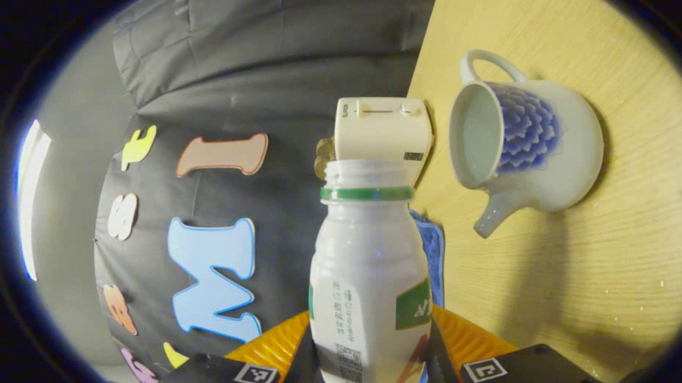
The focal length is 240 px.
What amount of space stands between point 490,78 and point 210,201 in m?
0.671

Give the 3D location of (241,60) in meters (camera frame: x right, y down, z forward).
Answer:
(-0.299, -0.437, 0.548)

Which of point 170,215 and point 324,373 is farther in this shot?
point 170,215

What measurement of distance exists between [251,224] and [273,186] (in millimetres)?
123

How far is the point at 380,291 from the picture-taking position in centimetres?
7.6

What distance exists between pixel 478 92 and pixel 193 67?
2.657 feet

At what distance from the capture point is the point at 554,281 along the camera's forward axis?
0.094 meters

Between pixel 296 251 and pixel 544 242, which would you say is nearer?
pixel 544 242

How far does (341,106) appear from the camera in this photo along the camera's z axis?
1.226ft

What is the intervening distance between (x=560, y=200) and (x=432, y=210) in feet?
0.960

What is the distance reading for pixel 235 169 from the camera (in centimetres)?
60.5

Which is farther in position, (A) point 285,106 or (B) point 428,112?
(A) point 285,106

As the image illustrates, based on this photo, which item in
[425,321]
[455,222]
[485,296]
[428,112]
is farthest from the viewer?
[428,112]

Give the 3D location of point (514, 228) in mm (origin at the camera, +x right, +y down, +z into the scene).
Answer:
(141, 33, 152)

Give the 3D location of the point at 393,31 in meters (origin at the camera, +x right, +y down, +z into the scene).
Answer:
(0.126, -0.500, 0.493)

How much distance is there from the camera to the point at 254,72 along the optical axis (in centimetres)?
59.3

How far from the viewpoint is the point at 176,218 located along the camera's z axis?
0.578 m

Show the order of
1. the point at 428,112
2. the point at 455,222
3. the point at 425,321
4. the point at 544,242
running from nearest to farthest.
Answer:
the point at 425,321
the point at 544,242
the point at 455,222
the point at 428,112

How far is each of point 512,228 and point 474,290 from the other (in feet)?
0.329

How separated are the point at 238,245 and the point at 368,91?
57.8 cm

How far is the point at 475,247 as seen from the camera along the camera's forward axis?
217 mm

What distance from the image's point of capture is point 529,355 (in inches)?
1.75

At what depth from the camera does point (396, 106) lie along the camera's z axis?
1.178ft
